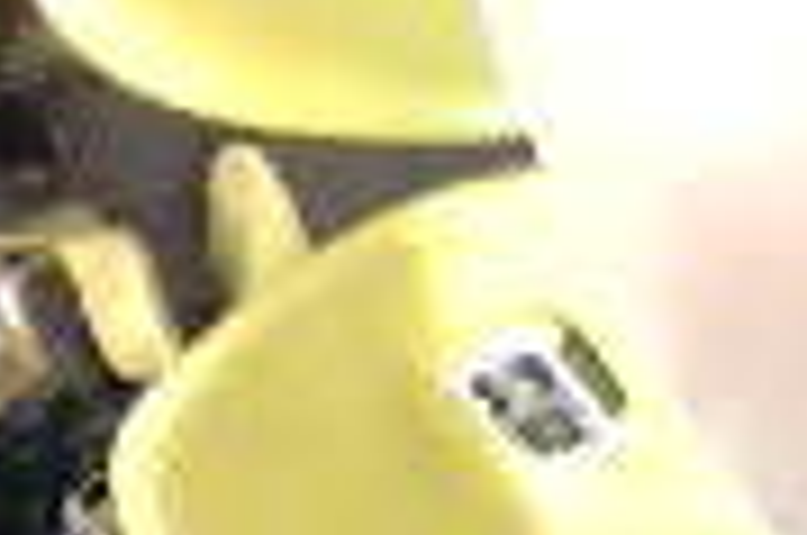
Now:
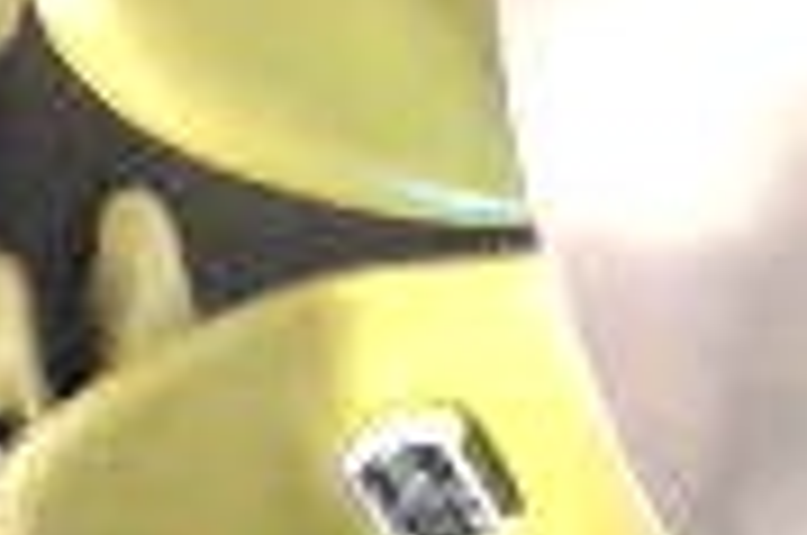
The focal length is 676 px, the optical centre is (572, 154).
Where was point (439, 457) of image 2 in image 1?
[540, 366]
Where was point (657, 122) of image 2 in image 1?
[642, 11]
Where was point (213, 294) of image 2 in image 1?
[323, 234]
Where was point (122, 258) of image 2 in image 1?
[235, 213]
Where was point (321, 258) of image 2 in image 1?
[407, 188]
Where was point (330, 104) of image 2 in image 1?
[348, 41]
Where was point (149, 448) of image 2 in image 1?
[262, 390]
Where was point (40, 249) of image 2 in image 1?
[160, 219]
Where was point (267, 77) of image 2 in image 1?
[278, 26]
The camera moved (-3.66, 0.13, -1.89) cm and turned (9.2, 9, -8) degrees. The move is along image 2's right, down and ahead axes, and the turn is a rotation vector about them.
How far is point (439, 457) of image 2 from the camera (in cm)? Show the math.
In image 1: (540, 366)
Lens distortion: too large to triangulate
Estimated depth ≈ 62.9 cm
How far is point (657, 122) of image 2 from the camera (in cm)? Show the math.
In image 1: (642, 11)
Lens distortion: small
Without the rotation = (642, 11) rotated by (-9.2, -9, 8) degrees = (547, 125)
Shift in x = 547 - 657 = -110 px
Pixels from centre = 547 - 572 = -25 px
Depth = (focal length × move right - pixels from centre × move ahead) / shift = (676 × (-3.66) - (-25) × (-1.89)) / (-110) = (-2474.16 - 47.25) / (-110) = -2521.41 / (-110) = 22.9 cm
